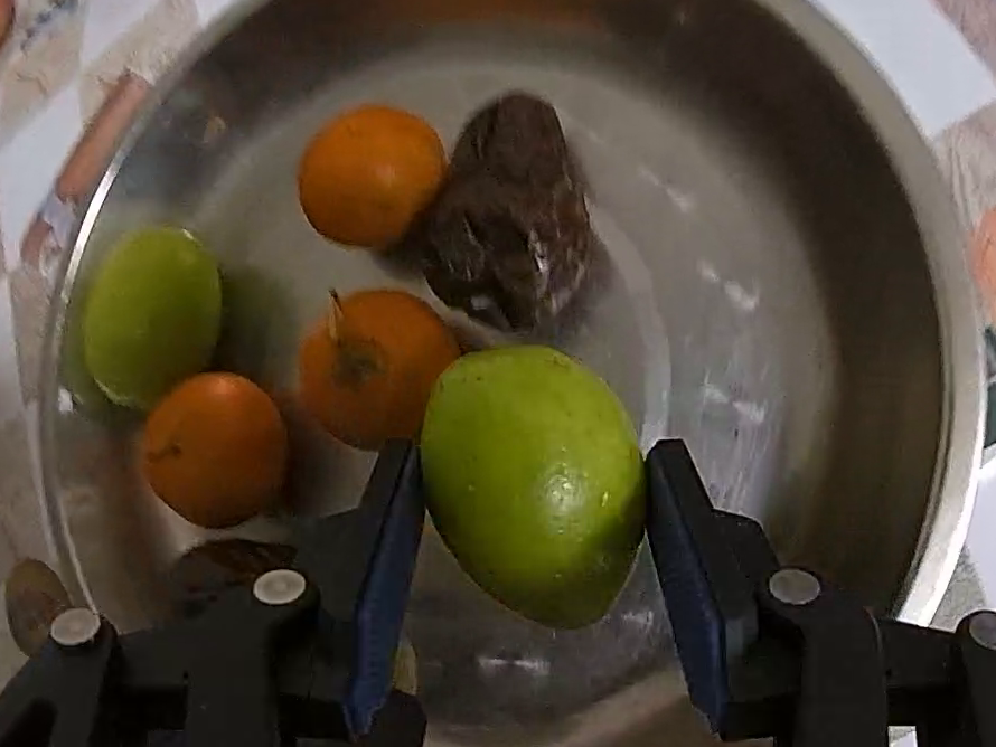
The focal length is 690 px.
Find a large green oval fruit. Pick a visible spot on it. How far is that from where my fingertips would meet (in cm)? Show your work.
Where the fingertips would meet: at (532, 473), depth: about 12.9 cm
Large green oval fruit: at (532, 482), depth: about 10.1 cm
Ahead = object depth - fingertip depth = 10.1 - 12.9 = -2.8 cm
Right of the fingertips: about 0.0 cm
Down from the fingertips: about -0.6 cm
Total distance = sqrt(ahead^2 + right^2 + down^2) = sqrt((-2.8)^2 + 0.0^2 + (-0.6)^2) = 2.9 cm
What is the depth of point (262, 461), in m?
0.150
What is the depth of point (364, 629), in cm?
7.3
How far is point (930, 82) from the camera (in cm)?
14.4
